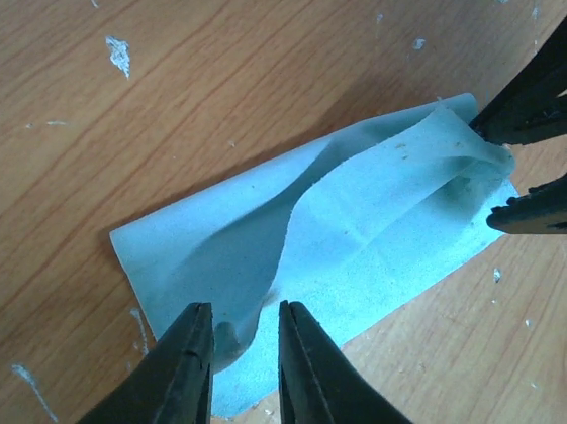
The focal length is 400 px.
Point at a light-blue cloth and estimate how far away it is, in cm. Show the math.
Pixel: (348, 224)
Edges: (290, 152), (369, 325)
Size in pixels = √((369 − 290)² + (325 − 152)²) = 190 px
Physical size ≈ 6.2 cm
Depth = focal length × physical size ÷ size in pixels = 400 × 6.2 ÷ 190 = 13.1 cm
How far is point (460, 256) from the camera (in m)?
0.14
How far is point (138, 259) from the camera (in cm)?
11.2
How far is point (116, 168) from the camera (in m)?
0.12
